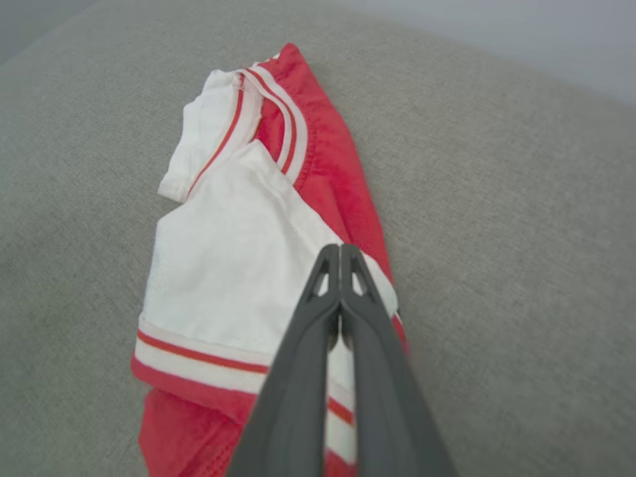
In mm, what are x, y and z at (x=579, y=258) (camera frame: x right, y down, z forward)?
(146, 11, 170)

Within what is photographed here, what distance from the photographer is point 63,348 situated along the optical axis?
0.203 m

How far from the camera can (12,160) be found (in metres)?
0.288

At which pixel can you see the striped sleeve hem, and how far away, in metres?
(199, 354), 0.147 metres

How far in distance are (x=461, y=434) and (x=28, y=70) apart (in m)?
0.528

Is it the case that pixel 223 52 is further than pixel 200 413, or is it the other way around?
pixel 223 52

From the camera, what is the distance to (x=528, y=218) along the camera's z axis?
185mm

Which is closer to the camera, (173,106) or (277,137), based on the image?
(277,137)

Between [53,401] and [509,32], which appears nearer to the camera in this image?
[53,401]

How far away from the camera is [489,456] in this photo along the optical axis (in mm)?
138

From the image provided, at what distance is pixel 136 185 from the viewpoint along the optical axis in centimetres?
24.4

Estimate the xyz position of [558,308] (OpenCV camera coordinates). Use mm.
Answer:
(125, 36, 160)

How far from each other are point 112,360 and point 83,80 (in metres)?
0.287

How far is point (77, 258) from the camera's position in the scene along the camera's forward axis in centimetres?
22.6

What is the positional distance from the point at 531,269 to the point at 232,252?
0.524ft

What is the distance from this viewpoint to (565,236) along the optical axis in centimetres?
17.7

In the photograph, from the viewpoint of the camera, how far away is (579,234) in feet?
0.578

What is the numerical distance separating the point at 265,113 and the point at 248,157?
56 mm
